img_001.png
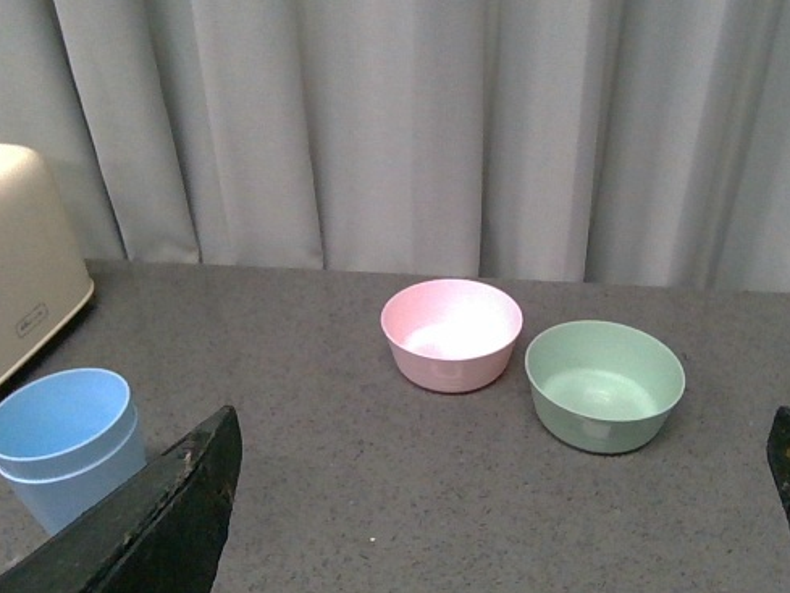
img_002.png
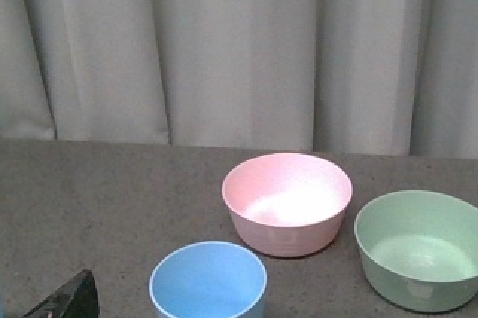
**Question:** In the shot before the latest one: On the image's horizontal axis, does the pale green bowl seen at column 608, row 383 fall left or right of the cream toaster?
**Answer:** Right.

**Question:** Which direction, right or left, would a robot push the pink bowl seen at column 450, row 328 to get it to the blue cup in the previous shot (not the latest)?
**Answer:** Left.

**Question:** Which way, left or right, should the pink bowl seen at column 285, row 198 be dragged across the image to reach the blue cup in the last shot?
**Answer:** Left.

